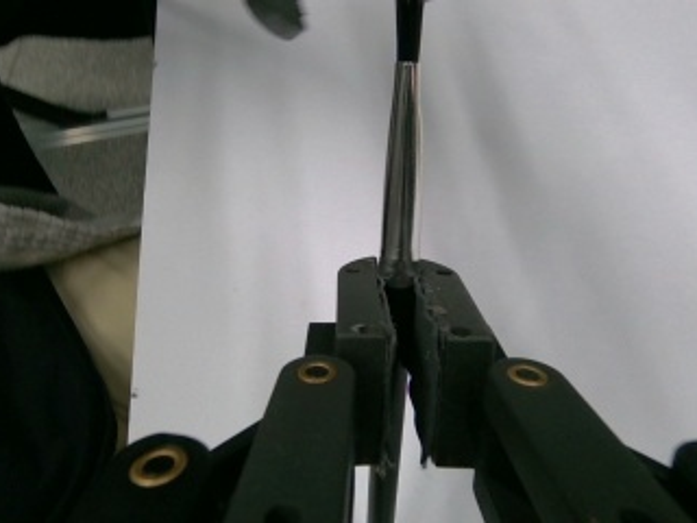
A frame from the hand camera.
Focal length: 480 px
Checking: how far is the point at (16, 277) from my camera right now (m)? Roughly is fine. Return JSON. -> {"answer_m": 0.30}
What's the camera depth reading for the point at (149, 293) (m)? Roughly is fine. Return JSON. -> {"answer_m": 0.21}
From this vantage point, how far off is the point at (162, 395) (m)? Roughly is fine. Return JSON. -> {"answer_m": 0.19}
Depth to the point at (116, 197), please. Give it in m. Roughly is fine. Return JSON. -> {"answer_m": 1.08}
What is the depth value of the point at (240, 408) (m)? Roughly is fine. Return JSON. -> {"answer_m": 0.18}
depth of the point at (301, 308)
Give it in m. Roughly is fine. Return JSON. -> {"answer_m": 0.20}
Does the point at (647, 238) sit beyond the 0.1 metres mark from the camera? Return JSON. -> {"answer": true}
